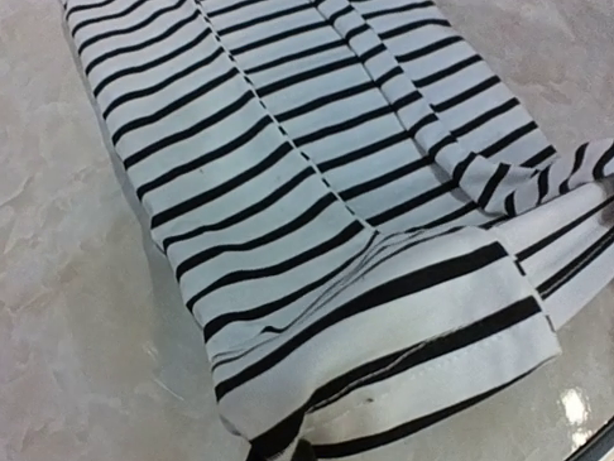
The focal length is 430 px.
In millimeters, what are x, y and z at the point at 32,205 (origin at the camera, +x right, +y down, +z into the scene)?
(-148, -14, 200)

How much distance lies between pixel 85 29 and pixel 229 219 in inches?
6.62

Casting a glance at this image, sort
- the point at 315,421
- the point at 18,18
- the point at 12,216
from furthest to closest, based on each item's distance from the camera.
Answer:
1. the point at 18,18
2. the point at 12,216
3. the point at 315,421

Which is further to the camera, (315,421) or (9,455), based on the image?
(9,455)

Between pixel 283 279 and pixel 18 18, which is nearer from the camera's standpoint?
pixel 283 279

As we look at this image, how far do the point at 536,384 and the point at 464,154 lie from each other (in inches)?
5.22

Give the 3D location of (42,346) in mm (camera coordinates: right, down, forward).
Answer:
(-131, 58, 180)

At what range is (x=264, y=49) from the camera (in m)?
0.238

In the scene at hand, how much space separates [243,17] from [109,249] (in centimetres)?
16.2

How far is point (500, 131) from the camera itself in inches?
9.43

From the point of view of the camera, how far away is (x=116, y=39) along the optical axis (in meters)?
0.234

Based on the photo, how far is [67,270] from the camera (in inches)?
7.59

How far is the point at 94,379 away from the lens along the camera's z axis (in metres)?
0.180

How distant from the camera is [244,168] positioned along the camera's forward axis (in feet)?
0.700

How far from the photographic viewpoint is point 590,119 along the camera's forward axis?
0.852 ft

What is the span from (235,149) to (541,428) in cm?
22.3

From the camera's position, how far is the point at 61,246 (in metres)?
0.196

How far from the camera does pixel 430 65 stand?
0.246m

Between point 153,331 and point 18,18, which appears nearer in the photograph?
point 153,331

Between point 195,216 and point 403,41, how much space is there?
167 mm

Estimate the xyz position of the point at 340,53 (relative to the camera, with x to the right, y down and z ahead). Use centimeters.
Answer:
(2.1, -10.6, 24.3)

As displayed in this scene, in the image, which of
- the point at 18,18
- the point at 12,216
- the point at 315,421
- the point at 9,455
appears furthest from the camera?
the point at 18,18

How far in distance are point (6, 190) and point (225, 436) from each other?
0.585 feet
